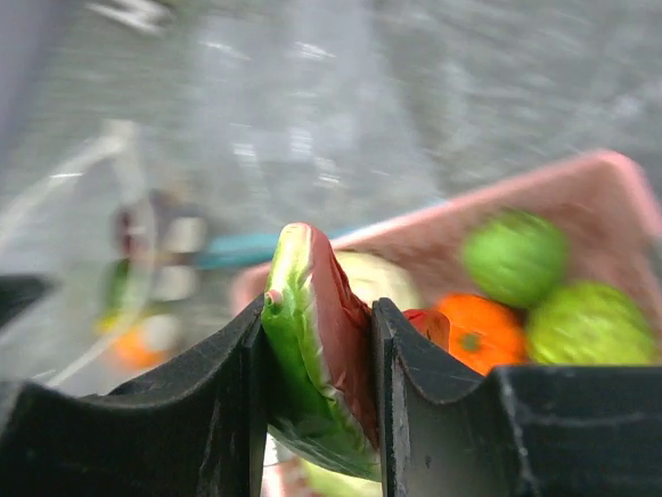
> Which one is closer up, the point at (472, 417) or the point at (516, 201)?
The point at (472, 417) is closer to the camera.
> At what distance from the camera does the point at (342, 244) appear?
33.6 cm or so.
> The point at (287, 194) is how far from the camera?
Maybe 46.0 cm.
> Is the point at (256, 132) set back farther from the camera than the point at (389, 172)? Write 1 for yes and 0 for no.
1
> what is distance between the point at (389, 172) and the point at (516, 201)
Somewhere around 13.8 cm.
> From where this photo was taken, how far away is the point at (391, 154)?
Roughly 42.8 cm from the viewpoint.
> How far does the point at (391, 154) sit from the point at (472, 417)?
I'd say 39.8 cm.
